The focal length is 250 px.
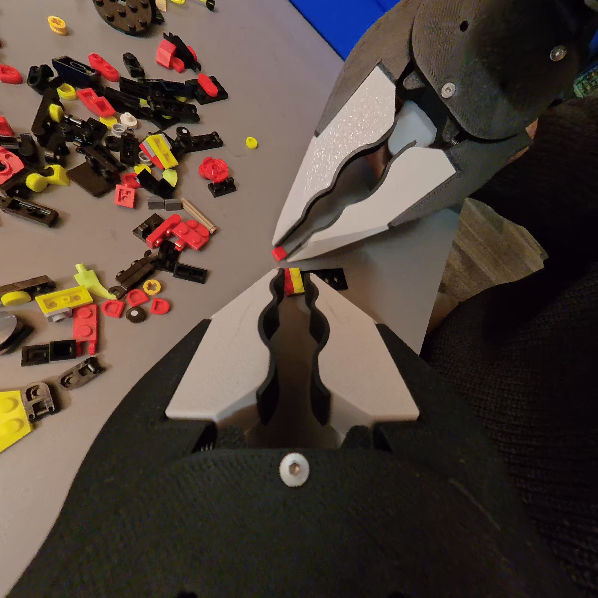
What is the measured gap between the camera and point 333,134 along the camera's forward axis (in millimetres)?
130

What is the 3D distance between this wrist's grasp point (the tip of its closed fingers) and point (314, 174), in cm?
5.7

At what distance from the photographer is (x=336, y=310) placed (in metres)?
0.102

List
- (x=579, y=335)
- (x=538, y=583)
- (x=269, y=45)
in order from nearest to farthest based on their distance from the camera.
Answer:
(x=538, y=583), (x=579, y=335), (x=269, y=45)

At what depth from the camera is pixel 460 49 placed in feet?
0.361

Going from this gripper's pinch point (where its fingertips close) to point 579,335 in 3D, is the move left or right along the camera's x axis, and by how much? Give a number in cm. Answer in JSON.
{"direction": "right", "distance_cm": 18.0}

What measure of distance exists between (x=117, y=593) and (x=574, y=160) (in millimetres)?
334

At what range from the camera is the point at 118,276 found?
0.381 feet

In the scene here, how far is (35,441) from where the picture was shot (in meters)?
0.096

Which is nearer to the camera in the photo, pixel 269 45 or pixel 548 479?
pixel 548 479

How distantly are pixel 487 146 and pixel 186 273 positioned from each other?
16.4cm

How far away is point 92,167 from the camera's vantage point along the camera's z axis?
0.127 m

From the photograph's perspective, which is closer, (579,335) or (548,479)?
(548,479)

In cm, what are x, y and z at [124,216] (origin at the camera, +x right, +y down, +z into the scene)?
(-9.1, -4.3, 13.1)

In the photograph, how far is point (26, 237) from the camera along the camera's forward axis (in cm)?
11.1

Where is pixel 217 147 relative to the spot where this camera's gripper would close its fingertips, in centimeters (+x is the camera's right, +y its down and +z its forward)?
(-5.4, -8.7, 1.5)

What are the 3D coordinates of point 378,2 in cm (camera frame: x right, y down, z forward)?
(6.9, -25.9, 21.9)

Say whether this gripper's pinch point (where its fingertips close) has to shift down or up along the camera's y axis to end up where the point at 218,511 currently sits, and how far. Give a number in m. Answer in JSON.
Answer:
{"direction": "down", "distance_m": 0.052}

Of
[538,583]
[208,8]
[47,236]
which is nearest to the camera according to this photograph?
[538,583]

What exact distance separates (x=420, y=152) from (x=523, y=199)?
0.182 m

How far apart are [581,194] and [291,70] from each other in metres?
0.269

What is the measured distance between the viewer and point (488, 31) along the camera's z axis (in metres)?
0.107

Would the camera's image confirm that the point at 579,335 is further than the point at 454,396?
Yes

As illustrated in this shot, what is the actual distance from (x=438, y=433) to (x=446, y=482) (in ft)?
0.044

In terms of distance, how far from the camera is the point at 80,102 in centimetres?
13.6

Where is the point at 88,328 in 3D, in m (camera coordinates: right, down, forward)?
(-0.091, 0.013, 0.108)

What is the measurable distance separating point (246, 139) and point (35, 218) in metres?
0.132
